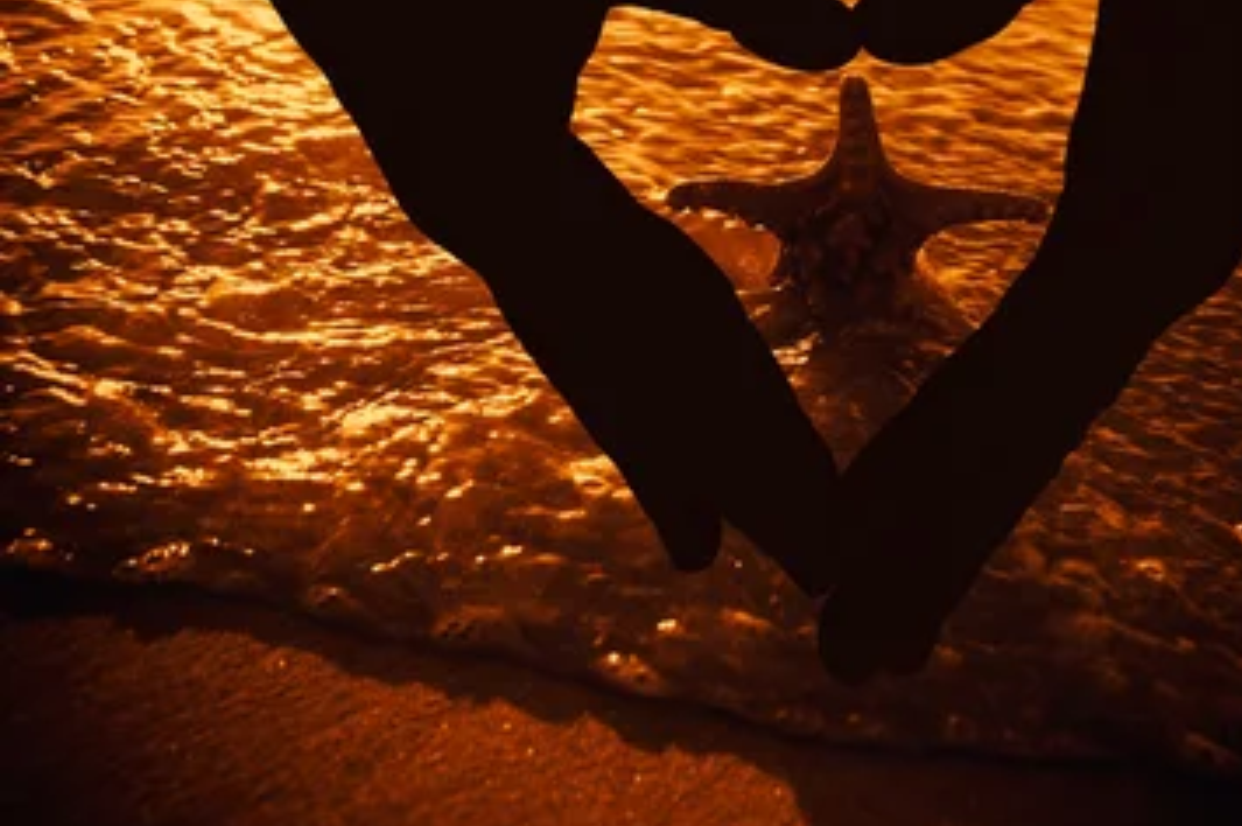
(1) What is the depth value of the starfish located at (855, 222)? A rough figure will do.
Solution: Depth: 0.79 m.
